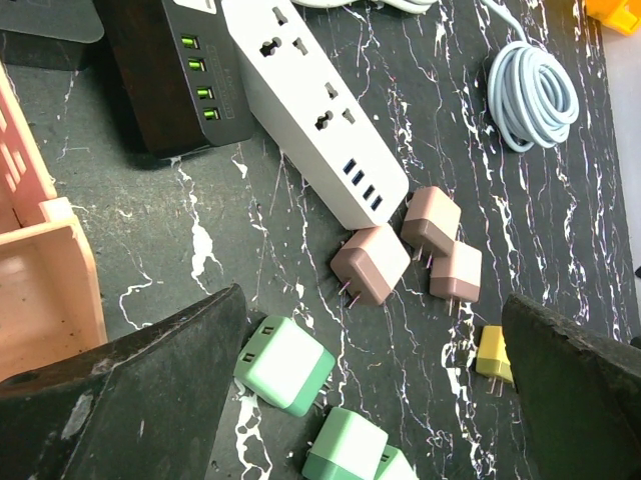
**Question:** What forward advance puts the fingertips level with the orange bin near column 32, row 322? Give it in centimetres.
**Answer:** 0.9 cm

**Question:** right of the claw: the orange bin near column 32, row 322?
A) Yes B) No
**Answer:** B

